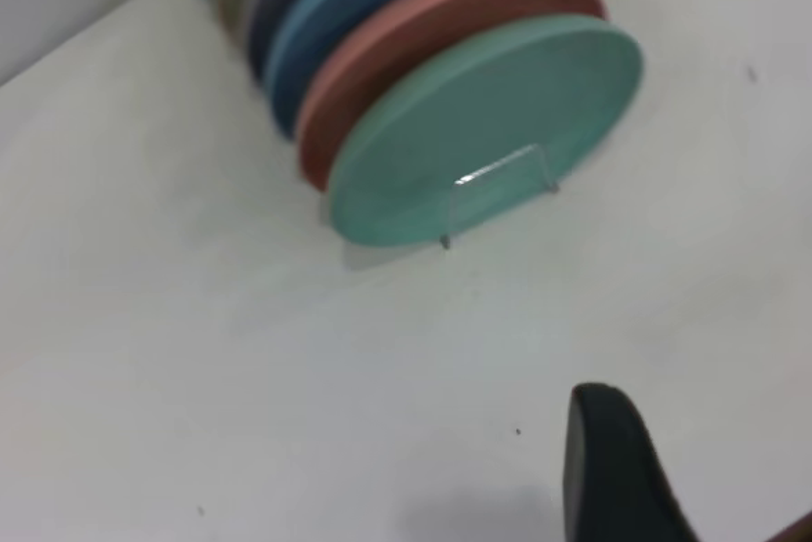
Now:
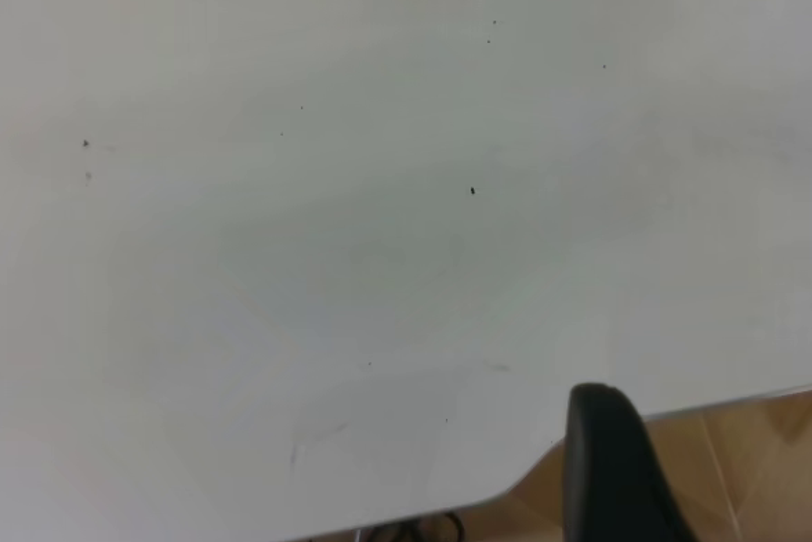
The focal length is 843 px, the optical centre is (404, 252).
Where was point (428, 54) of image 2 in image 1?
[432, 324]
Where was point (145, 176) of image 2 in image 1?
[257, 525]
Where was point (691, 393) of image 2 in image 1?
[751, 538]
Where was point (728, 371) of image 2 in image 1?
[771, 508]
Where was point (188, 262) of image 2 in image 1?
out of view
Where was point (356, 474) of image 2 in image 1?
out of view
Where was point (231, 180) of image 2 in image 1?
[325, 500]
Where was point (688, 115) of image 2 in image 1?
[656, 297]
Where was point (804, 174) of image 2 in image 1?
[766, 314]
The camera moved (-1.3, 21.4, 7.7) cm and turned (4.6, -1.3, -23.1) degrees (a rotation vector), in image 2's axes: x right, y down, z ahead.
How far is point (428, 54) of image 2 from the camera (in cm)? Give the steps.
In image 1: (432, 324)
Lens distortion: small
Without the rotation = (432, 324) rotated by (-4.6, 1.3, 23.1) degrees = (407, 400)
Disparity in y = 400 - 54 = 346 px
Pixels from centre = 400 - 252 = 148 px
Depth = (focal length * move down - pixels from centre * move ahead) / disparity = (843 * 21.4 - 148 * 7.7) / 346 = (18040.2 - 1139.6) / 346 = 16900.6 / 346 = 48.8 cm
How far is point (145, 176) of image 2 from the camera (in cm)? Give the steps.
In image 1: (257, 525)
Lens distortion: small
Without the rotation = (257, 525) rotated by (-4.6, 1.3, 23.1) degrees = (162, 520)
Disparity in y = 520 - 176 = 344 px
Pixels from centre = 520 - 252 = 268 px
Depth = (focal length * move down - pixels from centre * move ahead) / disparity = (843 * 21.4 - 268 * 7.7) / 344 = (18040.2 - 2063.6) / 344 = 15976.6 / 344 = 46.4 cm
